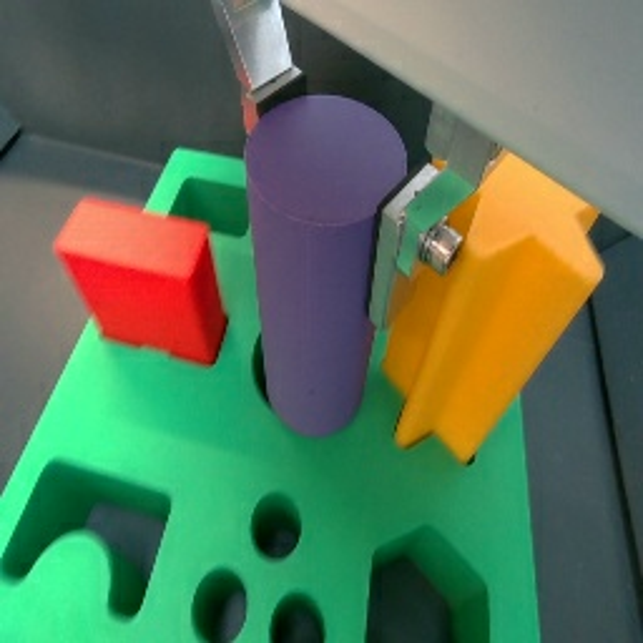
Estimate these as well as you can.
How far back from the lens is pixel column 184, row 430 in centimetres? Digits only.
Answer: 18.6
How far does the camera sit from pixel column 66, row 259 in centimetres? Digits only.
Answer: 16.9
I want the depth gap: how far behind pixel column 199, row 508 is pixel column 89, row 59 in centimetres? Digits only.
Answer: 14.1
